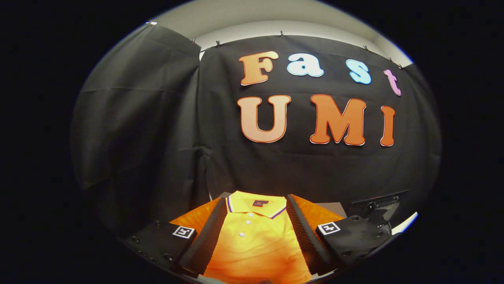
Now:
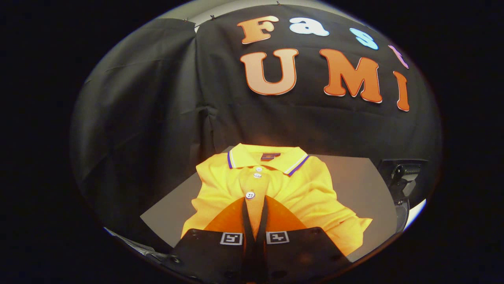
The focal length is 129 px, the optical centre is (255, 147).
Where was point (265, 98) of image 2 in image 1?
[256, 144]
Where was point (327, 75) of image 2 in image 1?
[314, 124]
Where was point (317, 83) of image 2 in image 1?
[304, 131]
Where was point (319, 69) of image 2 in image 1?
[308, 116]
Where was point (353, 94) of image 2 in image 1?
[337, 141]
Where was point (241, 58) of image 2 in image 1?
[238, 101]
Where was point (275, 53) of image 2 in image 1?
[269, 99]
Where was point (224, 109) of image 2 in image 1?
[217, 150]
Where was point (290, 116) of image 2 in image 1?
[278, 162]
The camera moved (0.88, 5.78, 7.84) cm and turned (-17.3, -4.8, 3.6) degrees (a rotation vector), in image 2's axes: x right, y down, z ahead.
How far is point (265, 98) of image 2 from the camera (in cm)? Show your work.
Same point in image 1: (256, 144)
Lens distortion: too large to triangulate
Estimated depth ≈ 70.2 cm
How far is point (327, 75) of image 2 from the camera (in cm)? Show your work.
Same point in image 1: (314, 124)
Lens distortion: too large to triangulate
Estimated depth ≈ 49.6 cm
